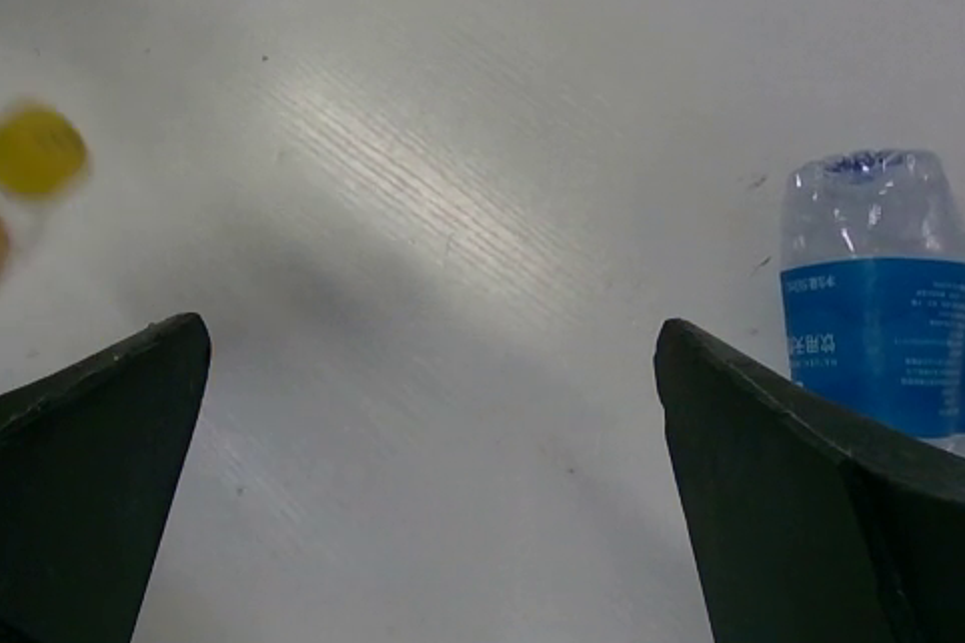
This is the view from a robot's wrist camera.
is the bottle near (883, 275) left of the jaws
No

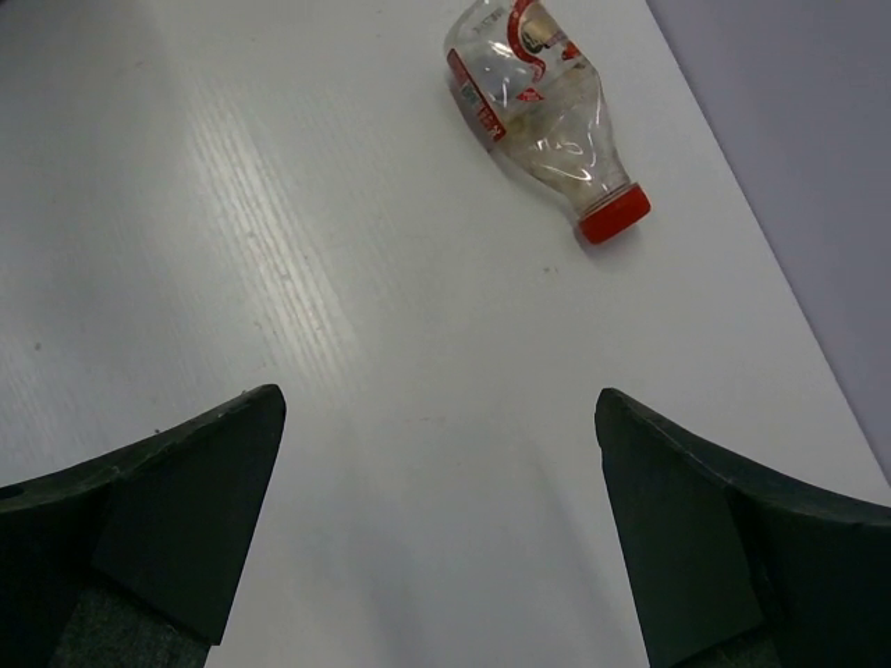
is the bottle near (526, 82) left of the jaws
No

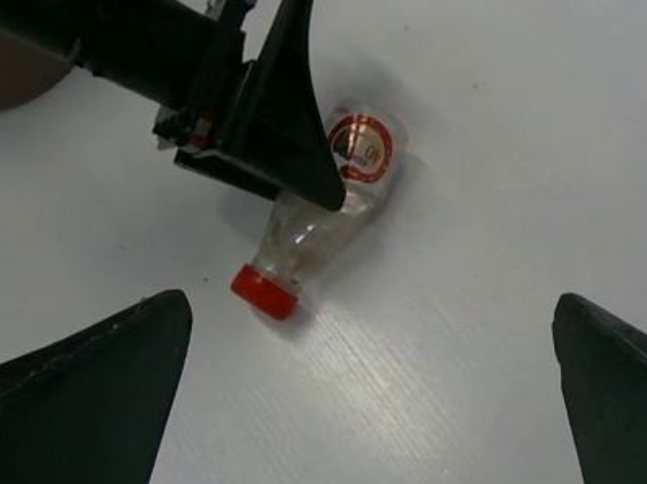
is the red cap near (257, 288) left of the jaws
Yes

